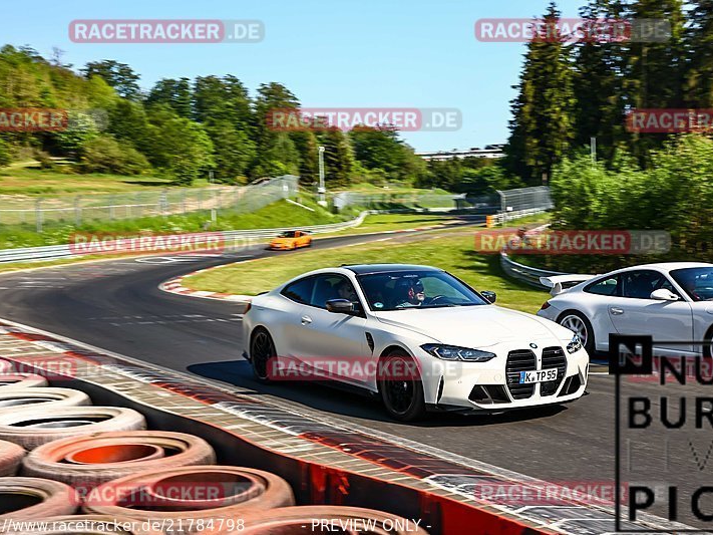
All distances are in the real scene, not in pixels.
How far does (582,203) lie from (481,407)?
26.4 m

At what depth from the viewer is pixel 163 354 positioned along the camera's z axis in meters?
13.4

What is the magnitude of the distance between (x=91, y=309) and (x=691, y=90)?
55656 millimetres

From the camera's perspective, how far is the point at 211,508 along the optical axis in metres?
4.80

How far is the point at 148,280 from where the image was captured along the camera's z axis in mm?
31125

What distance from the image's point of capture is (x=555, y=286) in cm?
1398

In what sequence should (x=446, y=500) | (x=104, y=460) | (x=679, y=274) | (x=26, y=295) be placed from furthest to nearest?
(x=26, y=295)
(x=679, y=274)
(x=104, y=460)
(x=446, y=500)

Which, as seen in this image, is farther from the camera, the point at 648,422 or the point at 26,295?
the point at 26,295

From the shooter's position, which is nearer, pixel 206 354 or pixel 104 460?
pixel 104 460

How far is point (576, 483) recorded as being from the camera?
635cm

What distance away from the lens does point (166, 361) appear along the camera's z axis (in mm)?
12685

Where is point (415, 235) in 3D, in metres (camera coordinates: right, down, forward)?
(3.76, -2.04, 56.96)

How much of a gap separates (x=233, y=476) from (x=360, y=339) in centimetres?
397

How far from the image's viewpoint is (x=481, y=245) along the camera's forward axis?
45.1 m

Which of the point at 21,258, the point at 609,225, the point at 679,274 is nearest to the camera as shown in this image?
the point at 679,274

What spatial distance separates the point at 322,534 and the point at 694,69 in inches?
2559

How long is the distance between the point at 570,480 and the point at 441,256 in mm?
34797

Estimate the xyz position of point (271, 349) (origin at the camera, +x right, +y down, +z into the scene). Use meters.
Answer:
(-1.02, 0.98, 10.71)

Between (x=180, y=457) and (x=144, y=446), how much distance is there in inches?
27.3

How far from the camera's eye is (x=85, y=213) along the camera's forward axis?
52233mm

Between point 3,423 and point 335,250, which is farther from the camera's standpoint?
point 335,250

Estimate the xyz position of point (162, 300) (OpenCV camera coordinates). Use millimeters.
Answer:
(-5007, 856, 23242)

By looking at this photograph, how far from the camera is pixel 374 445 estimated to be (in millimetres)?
5944
